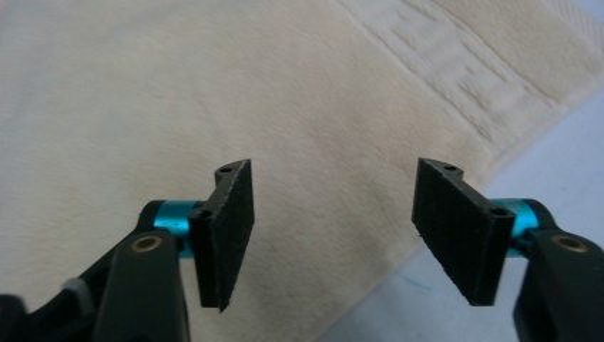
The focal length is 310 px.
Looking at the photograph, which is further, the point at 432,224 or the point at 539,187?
the point at 539,187

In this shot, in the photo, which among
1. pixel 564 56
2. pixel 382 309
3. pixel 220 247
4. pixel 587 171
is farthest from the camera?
pixel 564 56

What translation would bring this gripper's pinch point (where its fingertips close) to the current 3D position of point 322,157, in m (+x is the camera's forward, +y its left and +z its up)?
(0.027, -0.001, 0.012)

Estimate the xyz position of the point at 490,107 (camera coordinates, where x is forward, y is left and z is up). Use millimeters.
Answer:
(149, -91, 30)

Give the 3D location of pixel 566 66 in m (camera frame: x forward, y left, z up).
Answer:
(0.158, -0.136, 0.054)

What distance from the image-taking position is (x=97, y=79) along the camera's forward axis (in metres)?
0.160

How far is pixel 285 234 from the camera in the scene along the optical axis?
0.410 ft

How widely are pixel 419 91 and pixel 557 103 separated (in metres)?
0.066

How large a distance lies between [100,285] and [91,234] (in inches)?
3.08

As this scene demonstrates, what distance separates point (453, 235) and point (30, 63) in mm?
217

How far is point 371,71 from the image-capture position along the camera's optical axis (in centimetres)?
15.9

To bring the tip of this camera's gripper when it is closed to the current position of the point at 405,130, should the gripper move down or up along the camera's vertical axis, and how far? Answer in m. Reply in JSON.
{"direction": "up", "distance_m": 0.025}

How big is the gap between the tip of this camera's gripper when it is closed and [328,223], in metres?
0.021

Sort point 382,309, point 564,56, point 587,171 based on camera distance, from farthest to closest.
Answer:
point 564,56 > point 587,171 > point 382,309

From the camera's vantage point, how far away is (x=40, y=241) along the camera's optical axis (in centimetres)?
12.5

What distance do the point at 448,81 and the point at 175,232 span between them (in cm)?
14.5

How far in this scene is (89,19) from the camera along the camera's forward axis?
0.179 m

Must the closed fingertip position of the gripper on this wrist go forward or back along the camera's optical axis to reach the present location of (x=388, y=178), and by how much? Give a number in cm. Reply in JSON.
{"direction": "forward", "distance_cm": 2.2}

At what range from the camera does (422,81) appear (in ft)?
0.511

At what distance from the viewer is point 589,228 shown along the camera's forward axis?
0.124m

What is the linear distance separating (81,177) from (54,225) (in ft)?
0.074

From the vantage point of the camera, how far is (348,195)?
0.431 feet

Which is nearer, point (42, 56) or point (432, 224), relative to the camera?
point (432, 224)

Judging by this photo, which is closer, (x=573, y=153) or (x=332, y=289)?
(x=332, y=289)

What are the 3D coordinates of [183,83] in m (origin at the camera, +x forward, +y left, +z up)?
(0.157, 0.060, 0.044)

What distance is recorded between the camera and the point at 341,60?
162 mm
